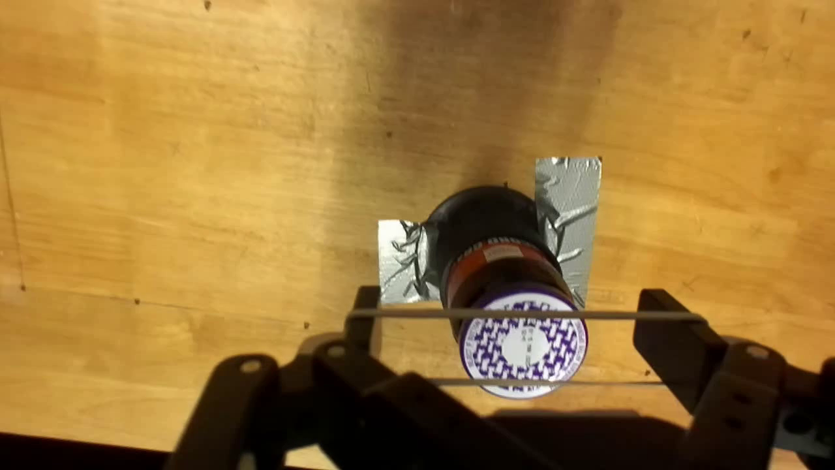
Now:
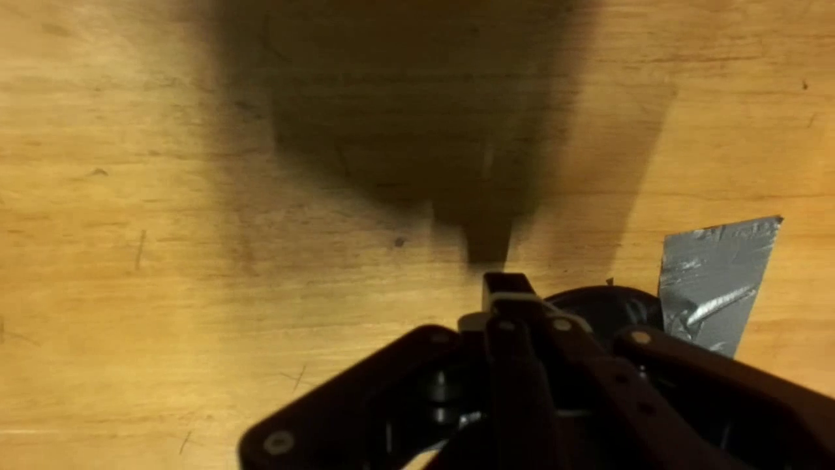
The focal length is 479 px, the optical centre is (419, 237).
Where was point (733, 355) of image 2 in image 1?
[588, 262]
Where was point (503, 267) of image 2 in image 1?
[445, 162]
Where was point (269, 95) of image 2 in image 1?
[340, 42]
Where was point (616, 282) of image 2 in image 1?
[509, 185]
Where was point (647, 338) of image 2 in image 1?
on the gripper
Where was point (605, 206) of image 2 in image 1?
[500, 132]
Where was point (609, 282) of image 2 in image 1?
[505, 184]
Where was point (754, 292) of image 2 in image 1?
[595, 211]
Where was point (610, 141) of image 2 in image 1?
[501, 94]
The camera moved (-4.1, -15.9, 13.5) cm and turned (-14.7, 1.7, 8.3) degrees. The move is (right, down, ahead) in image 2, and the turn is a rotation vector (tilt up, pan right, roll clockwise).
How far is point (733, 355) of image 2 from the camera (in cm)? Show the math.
Match in image 1: (588, 262)
Lens distortion: small
With the camera's turn undone = (588, 262) rotated by (14.7, -1.7, -8.3) degrees = (569, 114)
Shift in y = 114 − 355 = -241 px
Pixels from centre = 114 − 237 = -123 px
Depth = (focal length × move down − pixels from centre × move ahead) / shift = (479 × (-15.9) − (-123) × 13.5) / (-241) = (-7616.1 − (-1660.5)) / (-241) = -5955.6 / (-241) = 24.7 cm
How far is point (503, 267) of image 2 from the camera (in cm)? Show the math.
Match in image 1: (445, 162)
Lens distortion: small
With the camera's turn undone = (445, 162) rotated by (14.7, -1.7, -8.3) degrees = (411, 26)
Shift in y = 26 − 267 = -241 px
Pixels from centre = 26 − 237 = -211 px
Depth = (focal length × move down − pixels from centre × move ahead) / shift = (479 × (-15.9) − (-211) × 13.5) / (-241) = (-7616.1 − (-2848.5)) / (-241) = -4767.6 / (-241) = 19.8 cm
